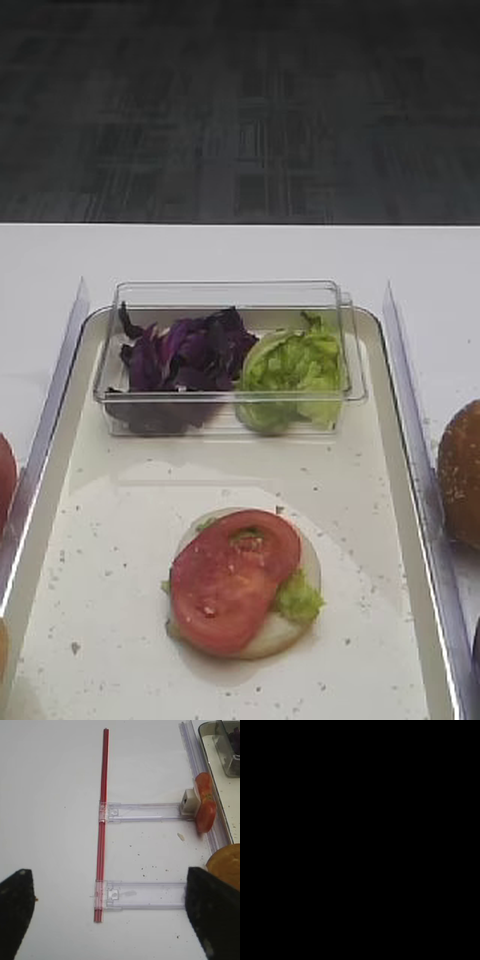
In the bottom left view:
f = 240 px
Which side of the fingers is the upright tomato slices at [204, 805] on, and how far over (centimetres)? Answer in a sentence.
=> The side-to-side move that centers the gripper on the upright tomato slices at [204, 805] is 13.7 cm right.
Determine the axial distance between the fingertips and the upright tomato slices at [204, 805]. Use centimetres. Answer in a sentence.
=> In the pointing direction, the distance still to close between the jaws and the upright tomato slices at [204, 805] is 23.4 cm.
